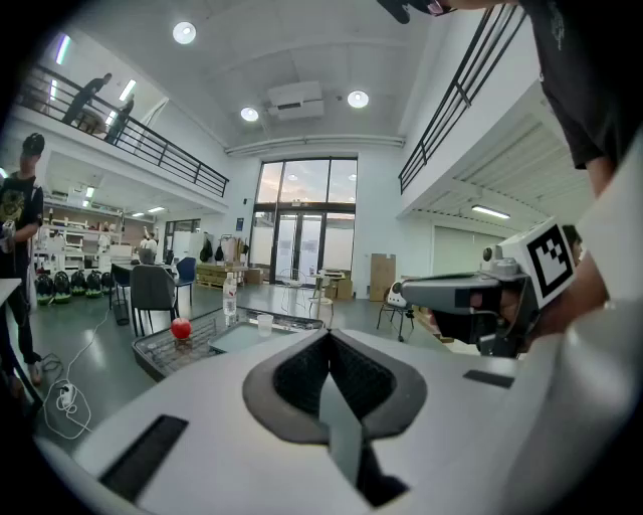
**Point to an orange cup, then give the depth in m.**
not in view

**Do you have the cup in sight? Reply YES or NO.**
YES

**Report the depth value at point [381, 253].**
4.01 m

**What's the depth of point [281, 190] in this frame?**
4.81 m

